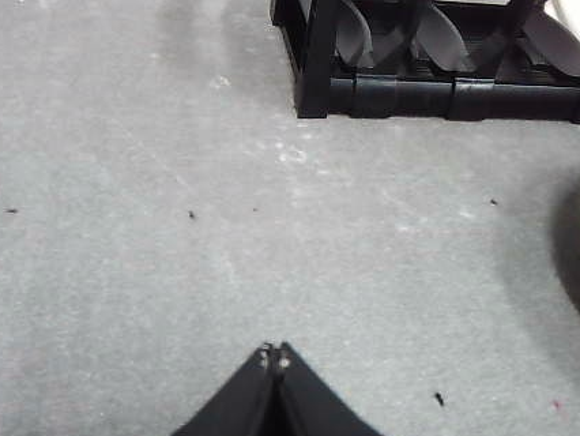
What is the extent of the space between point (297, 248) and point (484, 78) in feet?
0.534

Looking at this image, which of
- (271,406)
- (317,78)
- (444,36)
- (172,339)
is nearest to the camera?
(271,406)

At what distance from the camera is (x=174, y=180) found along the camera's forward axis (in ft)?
0.934

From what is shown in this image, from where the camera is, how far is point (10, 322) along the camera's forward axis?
216 mm

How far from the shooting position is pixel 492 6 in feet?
1.413

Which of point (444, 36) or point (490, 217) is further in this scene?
point (444, 36)

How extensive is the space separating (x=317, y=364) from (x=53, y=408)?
0.295ft

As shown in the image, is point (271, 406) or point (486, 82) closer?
point (271, 406)

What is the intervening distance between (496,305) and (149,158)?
0.169 meters

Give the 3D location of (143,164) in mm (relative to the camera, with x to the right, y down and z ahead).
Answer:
(-69, -25, 290)

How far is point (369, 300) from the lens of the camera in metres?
0.247

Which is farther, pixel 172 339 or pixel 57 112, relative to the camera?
pixel 57 112

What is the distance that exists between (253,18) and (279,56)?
51mm

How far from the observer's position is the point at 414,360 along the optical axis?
0.749 ft

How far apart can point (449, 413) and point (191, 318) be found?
98 millimetres

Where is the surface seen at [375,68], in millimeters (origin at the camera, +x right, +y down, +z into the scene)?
(46, -80, 336)

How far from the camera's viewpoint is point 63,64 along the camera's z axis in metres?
0.342

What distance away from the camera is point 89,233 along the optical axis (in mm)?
252

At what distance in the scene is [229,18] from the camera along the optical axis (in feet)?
1.352

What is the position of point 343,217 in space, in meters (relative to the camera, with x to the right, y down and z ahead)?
(0.024, 0.000, 0.281)

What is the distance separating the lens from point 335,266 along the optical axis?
258mm

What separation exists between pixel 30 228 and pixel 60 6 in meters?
0.201

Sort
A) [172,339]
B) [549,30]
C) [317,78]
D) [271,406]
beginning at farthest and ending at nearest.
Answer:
[549,30]
[317,78]
[172,339]
[271,406]
